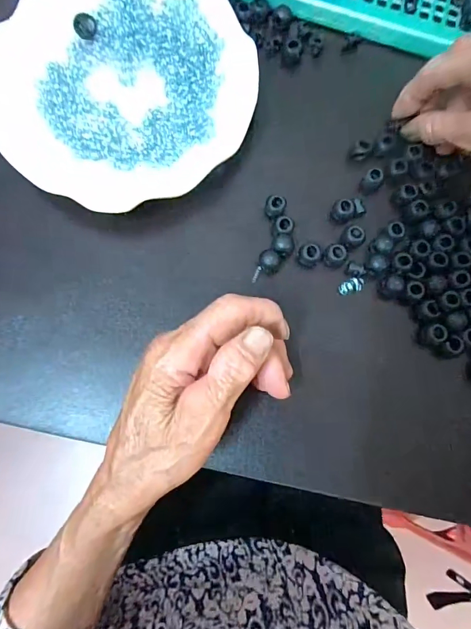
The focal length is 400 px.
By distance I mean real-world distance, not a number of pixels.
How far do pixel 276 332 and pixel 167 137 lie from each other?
0.531 feet

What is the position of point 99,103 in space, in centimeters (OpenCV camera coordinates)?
(-9.8, -15.3, 28.9)

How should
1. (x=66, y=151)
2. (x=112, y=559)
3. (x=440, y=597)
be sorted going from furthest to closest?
(x=440, y=597) > (x=66, y=151) > (x=112, y=559)

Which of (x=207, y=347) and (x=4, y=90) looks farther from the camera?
(x=4, y=90)

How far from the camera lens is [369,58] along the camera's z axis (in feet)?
1.02

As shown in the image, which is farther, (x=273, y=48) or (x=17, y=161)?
(x=273, y=48)

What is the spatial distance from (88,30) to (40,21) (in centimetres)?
3.4

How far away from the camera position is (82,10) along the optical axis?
0.956 feet

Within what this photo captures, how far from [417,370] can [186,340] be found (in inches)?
6.73

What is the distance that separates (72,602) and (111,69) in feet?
1.16

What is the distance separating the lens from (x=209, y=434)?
200 millimetres

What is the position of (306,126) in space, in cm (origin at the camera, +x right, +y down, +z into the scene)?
(5.5, -14.6, 31.0)

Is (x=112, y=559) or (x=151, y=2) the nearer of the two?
(x=112, y=559)

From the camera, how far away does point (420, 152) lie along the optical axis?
290 mm

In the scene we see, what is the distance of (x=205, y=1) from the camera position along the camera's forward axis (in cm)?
28.8

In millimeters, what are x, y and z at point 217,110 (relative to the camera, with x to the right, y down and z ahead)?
(-12, -144, 282)

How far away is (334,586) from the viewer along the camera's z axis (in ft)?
1.01

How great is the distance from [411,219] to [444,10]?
17.6 cm

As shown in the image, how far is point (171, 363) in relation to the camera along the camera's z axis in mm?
205

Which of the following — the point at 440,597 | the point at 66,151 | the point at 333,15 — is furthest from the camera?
the point at 440,597

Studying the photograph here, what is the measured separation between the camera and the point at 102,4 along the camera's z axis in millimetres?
291

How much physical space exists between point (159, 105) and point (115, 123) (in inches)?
1.36

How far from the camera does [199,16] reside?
289 mm
